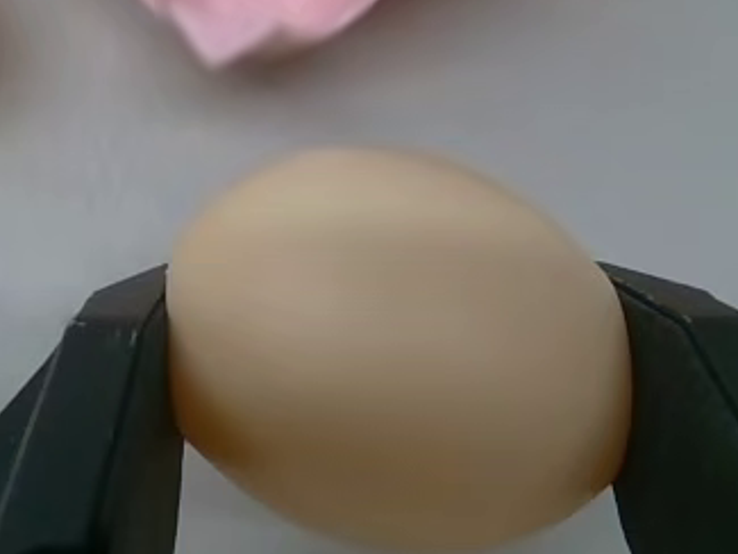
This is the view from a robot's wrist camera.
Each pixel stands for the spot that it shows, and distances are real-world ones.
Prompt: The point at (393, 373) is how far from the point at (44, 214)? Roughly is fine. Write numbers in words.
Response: eight centimetres

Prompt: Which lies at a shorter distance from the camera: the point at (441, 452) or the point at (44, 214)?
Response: the point at (441, 452)

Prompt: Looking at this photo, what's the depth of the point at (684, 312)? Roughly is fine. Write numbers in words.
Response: eight centimetres

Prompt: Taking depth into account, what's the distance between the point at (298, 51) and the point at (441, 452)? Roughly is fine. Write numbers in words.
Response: nine centimetres

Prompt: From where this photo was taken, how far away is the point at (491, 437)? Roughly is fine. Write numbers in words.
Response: eight centimetres

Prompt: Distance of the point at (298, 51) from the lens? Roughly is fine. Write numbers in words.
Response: fifteen centimetres

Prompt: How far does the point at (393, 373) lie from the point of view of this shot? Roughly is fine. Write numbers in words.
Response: eight centimetres

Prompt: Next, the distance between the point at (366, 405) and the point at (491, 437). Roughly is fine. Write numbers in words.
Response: one centimetre

